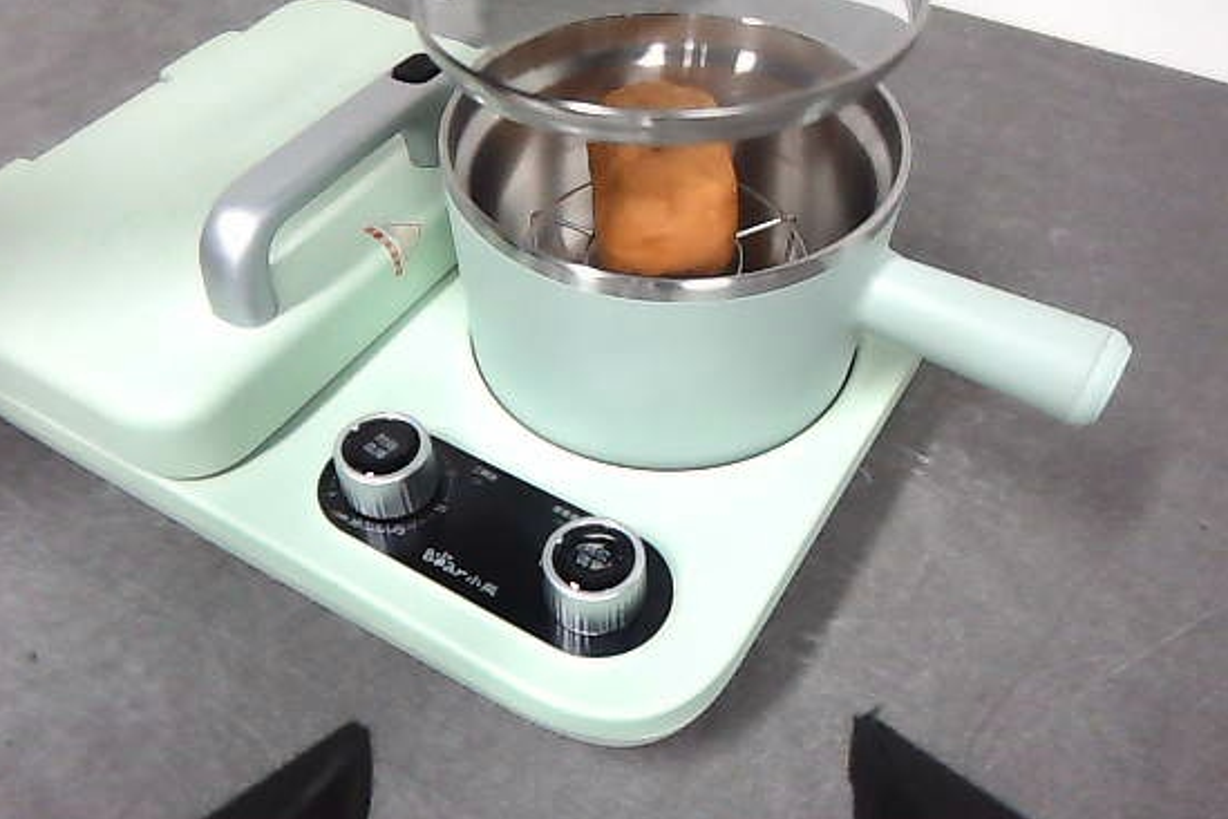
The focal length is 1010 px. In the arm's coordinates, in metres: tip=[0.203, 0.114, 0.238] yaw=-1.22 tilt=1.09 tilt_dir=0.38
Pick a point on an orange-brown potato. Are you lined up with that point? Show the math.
Orange-brown potato: at (665, 200)
Where the gripper would land, going straight down: below the image
Error right in the image ≈ 0.014 m
Error up in the image ≈ 0.237 m
Image right, in the arm's axes = (cos(yaw), sin(yaw)) = (cos(-1.22), sin(-1.22)) = (0.344, -0.939)
Image up, in the arm's axes = (-sin(yaw), cos(yaw)) = (0.939, 0.344)
Move = error right · image right + error up · image up = 0.014 · (0.344, -0.939) + 0.237 · (0.939, 0.344) = (0.227, 0.068) m
Goal = tip + move = (0.203, 0.114) + (0.227, 0.068) = (0.430, 0.182) m
Length of the move = √(0.227² + 0.068²) = 0.237 m
Lined up (within 0.02 m)? 0.237 ≥ 0.02, so no
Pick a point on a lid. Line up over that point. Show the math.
Lid: at (783, 50)
Where the gripper would land, going straight down: below the image
Error right in the image ≈ 0.060 m
Error up in the image ≈ 0.315 m
Image right, in the arm's axes = (cos(yaw), sin(yaw)) = (cos(-1.22), sin(-1.22)) = (0.344, -0.939)
Image up, in the arm's axes = (-sin(yaw), cos(yaw)) = (0.939, 0.344)
Move = error right · image right + error up · image up = 0.060 · (0.344, -0.939) + 0.315 · (0.939, 0.344) = (0.316, 0.052) m
Goal = tip + move = (0.203, 0.114) + (0.316, 0.052) = (0.519, 0.166) m
Length of the move = √(0.316² + 0.052²) = 0.320 m
Lined up before moving (within 0.02 m)? 0.320 ≥ 0.02, so no
